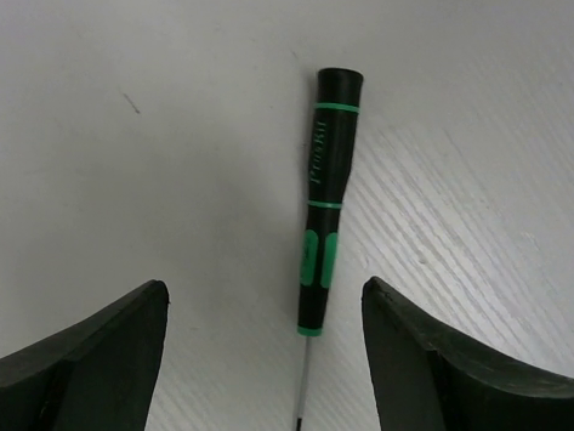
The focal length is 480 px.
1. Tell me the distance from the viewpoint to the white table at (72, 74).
~18.1 centimetres
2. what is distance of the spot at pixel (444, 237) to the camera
~18.4 centimetres
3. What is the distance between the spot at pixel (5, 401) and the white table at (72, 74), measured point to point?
~15.0 centimetres
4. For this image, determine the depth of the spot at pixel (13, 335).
~18.5 centimetres
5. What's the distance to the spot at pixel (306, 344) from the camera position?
~18.5 centimetres
